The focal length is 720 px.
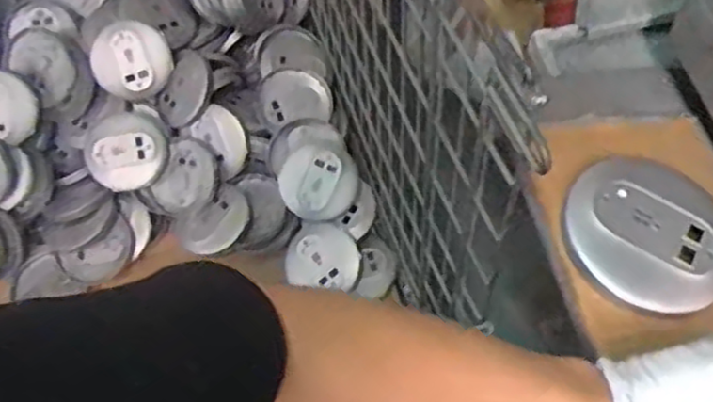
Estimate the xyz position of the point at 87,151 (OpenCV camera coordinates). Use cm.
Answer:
(-42.3, -7.9, 113.5)

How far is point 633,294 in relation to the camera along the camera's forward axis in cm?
52.8

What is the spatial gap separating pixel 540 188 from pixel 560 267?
68 mm

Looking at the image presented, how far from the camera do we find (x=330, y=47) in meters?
1.202

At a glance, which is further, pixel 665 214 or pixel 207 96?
pixel 207 96

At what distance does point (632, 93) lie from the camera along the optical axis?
0.667 m

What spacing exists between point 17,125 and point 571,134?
87.0cm

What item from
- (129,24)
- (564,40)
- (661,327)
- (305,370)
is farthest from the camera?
(129,24)

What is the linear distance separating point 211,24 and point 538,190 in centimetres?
79.9

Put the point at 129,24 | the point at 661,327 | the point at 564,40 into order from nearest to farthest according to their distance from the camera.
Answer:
the point at 661,327 → the point at 564,40 → the point at 129,24

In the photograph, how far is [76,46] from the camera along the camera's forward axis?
1098mm

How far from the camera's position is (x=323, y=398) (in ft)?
1.434

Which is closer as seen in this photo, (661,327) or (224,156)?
(661,327)

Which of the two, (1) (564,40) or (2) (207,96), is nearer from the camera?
(1) (564,40)

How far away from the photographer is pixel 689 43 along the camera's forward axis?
23.28 inches

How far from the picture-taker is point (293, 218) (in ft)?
3.879

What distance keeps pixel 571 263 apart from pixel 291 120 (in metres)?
0.718

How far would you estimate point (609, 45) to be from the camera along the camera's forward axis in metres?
0.693

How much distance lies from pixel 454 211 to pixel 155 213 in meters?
0.590

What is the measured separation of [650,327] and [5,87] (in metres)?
0.980

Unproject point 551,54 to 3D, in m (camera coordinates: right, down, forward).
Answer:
(0.186, -0.139, 0.681)

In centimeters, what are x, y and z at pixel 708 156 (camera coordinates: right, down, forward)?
(30.1, -3.8, 61.2)

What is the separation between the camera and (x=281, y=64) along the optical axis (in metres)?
1.218
